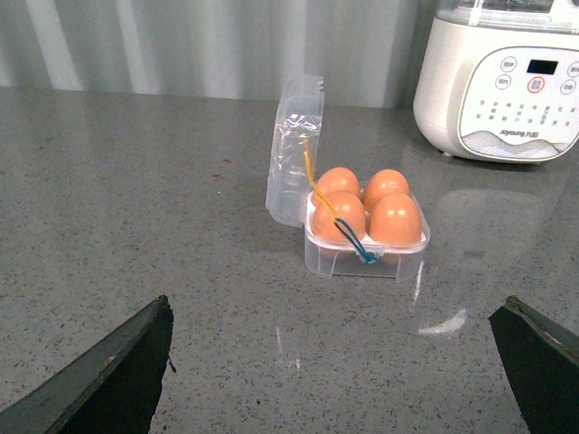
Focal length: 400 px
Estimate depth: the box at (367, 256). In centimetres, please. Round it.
Roughly 29 centimetres

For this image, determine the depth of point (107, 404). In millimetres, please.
Roughly 71 millimetres

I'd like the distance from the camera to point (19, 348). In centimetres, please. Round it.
Roughly 25 centimetres

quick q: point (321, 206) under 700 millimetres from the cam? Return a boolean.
True

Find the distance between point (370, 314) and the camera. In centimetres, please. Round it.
Roughly 28 centimetres

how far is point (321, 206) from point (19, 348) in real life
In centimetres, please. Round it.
Roughly 22 centimetres

